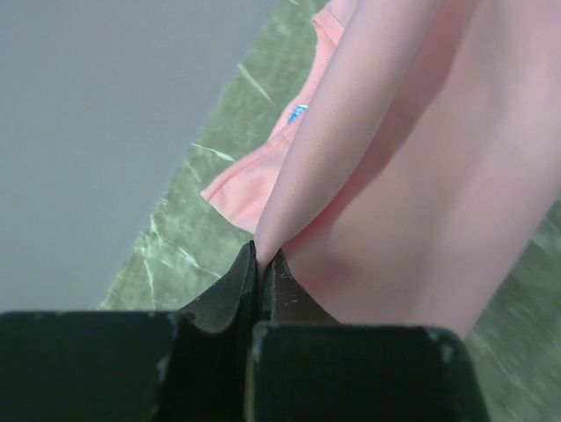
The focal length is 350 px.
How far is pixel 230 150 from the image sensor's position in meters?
0.325

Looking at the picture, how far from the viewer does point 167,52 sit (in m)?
0.295

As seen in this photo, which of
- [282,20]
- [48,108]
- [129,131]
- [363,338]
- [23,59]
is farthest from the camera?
[282,20]

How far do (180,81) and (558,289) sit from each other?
1.046 feet

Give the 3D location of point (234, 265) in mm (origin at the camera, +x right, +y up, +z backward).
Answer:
(-16, -19, -118)

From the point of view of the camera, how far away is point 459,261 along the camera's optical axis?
17.0cm

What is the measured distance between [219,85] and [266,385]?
0.351 meters

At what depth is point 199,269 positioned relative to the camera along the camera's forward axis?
0.309 meters

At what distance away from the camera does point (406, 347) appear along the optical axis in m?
0.032

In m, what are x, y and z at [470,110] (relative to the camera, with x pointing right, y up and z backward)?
(0.092, 0.049, -0.166)

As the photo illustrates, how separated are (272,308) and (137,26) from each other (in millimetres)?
274

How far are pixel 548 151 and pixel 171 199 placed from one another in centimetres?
30.1

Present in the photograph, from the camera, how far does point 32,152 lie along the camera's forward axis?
0.845 ft

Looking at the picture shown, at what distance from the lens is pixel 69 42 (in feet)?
0.795

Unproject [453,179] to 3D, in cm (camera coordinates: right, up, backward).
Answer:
(8.6, 1.6, -17.1)

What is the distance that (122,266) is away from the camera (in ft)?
1.181

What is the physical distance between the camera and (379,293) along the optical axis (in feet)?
0.559

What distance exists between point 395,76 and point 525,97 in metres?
0.077

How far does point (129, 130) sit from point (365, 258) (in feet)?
0.785

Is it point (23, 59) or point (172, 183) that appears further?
point (172, 183)

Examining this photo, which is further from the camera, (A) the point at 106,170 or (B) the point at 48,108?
(A) the point at 106,170

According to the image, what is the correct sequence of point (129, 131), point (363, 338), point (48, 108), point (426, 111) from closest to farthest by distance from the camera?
point (363, 338) → point (426, 111) → point (48, 108) → point (129, 131)

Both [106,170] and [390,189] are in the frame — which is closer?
[390,189]
